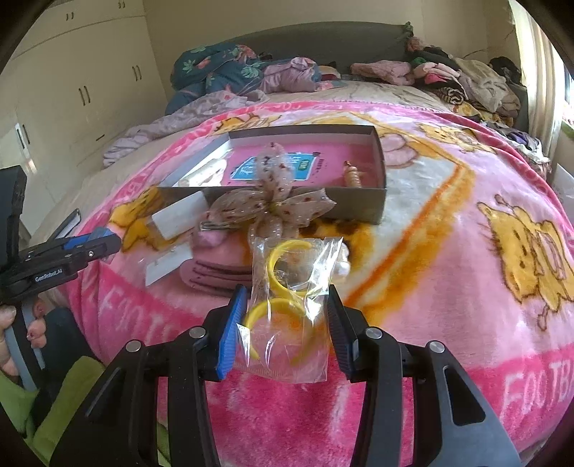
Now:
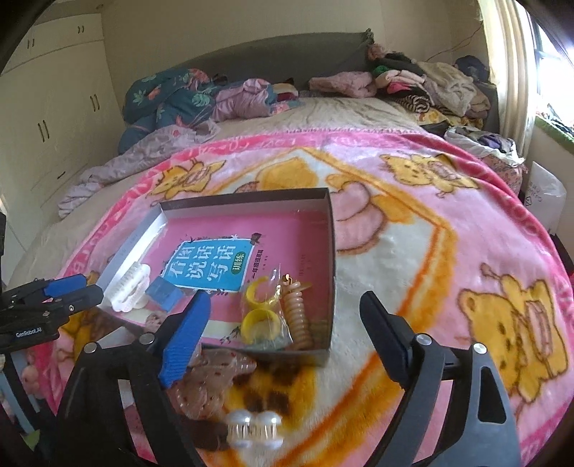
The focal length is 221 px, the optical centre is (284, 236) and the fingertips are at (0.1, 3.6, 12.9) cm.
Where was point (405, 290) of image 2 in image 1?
[434, 188]
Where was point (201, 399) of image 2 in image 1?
[275, 233]
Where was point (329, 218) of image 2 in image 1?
[374, 144]
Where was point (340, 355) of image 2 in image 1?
[390, 217]
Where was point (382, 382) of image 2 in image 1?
[426, 237]
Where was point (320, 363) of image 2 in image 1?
[375, 220]
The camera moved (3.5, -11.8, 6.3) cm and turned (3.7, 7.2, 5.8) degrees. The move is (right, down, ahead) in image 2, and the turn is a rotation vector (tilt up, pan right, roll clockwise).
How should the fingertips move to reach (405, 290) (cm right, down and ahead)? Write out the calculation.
Same point in image 1: (434, 188)
Lens distortion: too large to triangulate
Depth by eye ≈ 19.8 cm
Right of the camera ≈ 12.4 cm
Down from the camera ≈ 5.6 cm
Offset = (right, down, depth) - fingertips = (12.4, 5.6, 19.8) - (0.1, 3.6, 12.9) = (12.3, 2.0, 6.9) cm
Between the fingers? no
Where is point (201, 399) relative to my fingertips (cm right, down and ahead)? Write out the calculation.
Same point in image 1: (275, 233)
Lens distortion: too large to triangulate
Depth by eye ≈ 13.3 cm
Right of the camera ≈ -6.8 cm
Down from the camera ≈ 13.3 cm
Offset = (right, down, depth) - fingertips = (-6.8, 13.3, 13.3) - (0.1, 3.6, 12.9) = (-6.9, 9.7, 0.4) cm
Between the fingers? no
